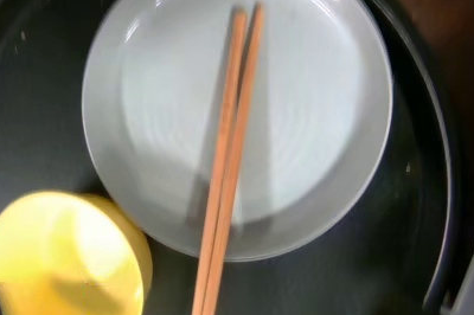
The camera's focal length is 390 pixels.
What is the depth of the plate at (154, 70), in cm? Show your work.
True span ≈ 18.7 cm
Edges: (83, 105), (391, 105)
Apparent span = 391 - 83 = 308 px
Distance = focal length · true span / apparent span = 390 · 18.7 / 308 = 23.7 cm
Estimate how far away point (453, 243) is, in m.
0.206
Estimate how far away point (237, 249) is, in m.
0.246
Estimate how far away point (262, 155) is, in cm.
24.5
